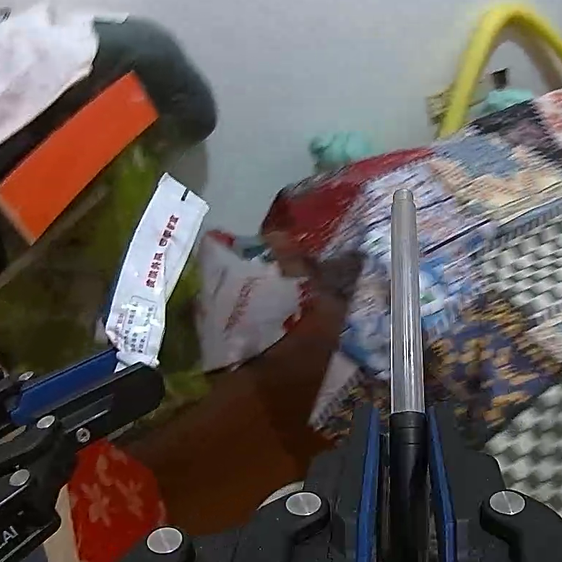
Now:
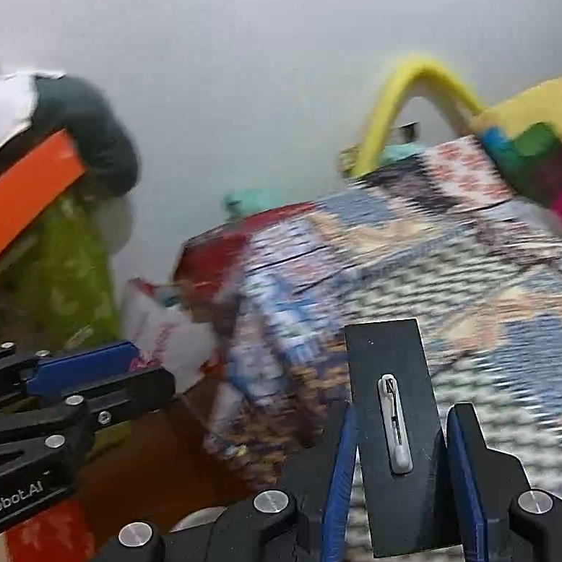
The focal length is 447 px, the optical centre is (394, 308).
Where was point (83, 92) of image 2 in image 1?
[150, 34]
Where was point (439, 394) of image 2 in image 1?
out of view
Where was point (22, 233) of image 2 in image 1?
[89, 187]
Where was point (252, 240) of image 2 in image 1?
[367, 189]
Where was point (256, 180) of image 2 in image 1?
[344, 125]
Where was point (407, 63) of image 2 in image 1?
[498, 7]
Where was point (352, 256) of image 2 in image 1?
[483, 211]
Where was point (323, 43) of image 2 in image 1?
out of view
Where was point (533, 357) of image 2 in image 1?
out of view
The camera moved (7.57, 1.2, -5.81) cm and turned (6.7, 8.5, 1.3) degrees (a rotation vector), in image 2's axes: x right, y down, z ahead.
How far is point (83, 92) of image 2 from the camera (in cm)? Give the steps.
Same point in image 1: (150, 34)
Lens distortion: too large to triangulate
Depth by eye ~ 63.6 cm
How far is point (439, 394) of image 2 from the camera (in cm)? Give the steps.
Same point in image 1: out of view, so can't triangulate
Depth by eye ~ 41.0 cm
